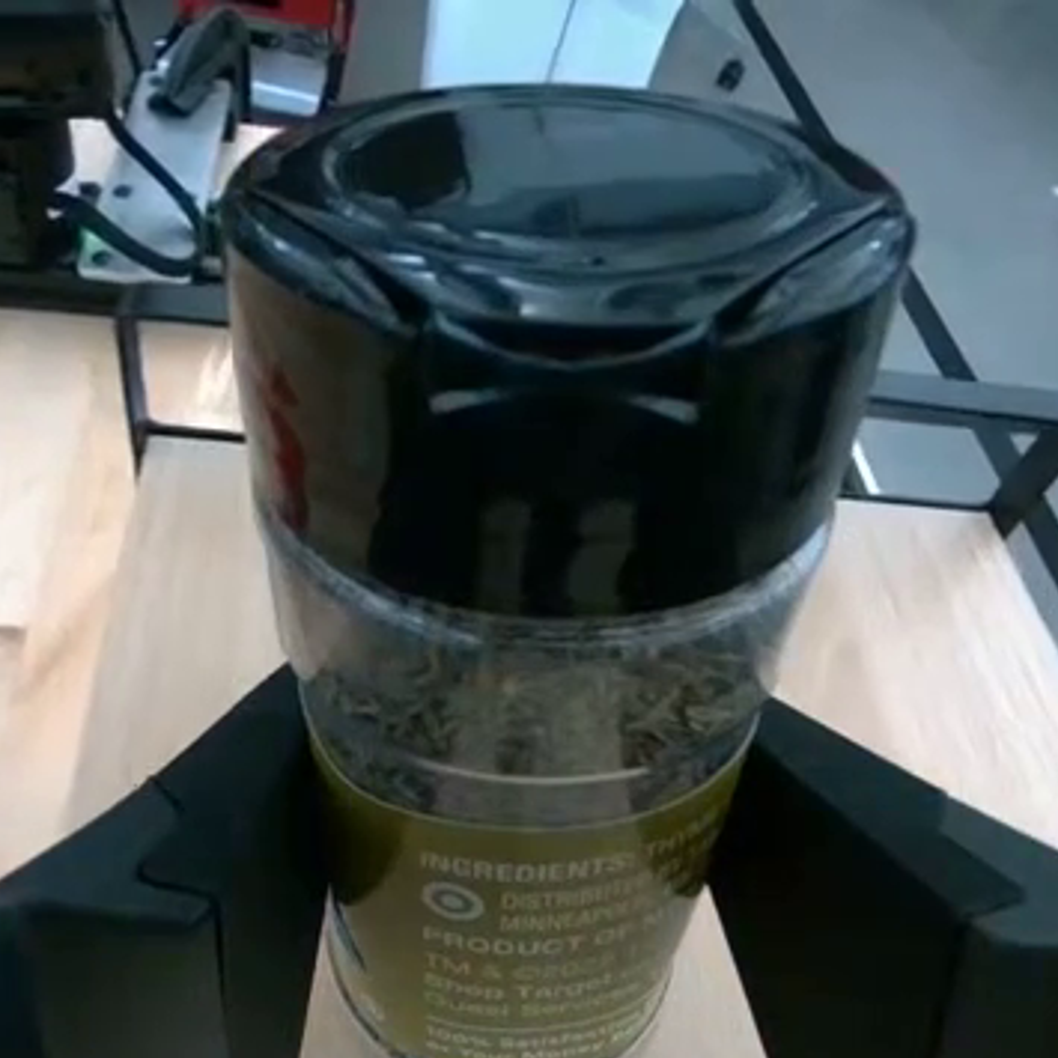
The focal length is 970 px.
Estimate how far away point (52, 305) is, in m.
0.438
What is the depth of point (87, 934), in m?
0.043
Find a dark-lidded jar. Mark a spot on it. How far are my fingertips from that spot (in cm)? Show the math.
Where the fingertips would meet: at (524, 709), depth ≈ 10.9 cm
Dark-lidded jar: at (564, 272), depth ≈ 5.2 cm
Ahead = object depth − fingertip depth = 5.2 − 10.9 = -5.7 cm
Right of the fingertips ≈ -0.3 cm
Down from the fingertips ≈ -3.3 cm
Total distance = √(ahead² + right² + down²) = √((-5.7)² + (-0.3)² + (-3.3)²) = 6.6 cm
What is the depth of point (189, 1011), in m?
0.055
